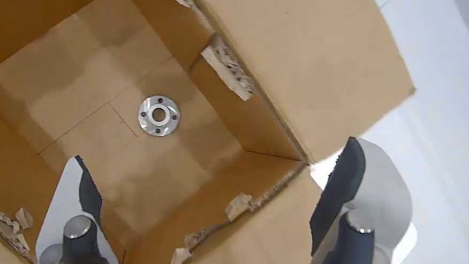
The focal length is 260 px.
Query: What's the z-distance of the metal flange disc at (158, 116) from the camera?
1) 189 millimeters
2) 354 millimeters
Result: 2
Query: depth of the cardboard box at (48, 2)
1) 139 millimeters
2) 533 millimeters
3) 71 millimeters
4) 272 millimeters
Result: 4
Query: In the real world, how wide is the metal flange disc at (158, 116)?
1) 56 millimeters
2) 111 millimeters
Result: 1
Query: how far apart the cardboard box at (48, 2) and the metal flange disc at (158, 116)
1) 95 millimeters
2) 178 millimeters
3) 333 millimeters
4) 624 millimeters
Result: 2
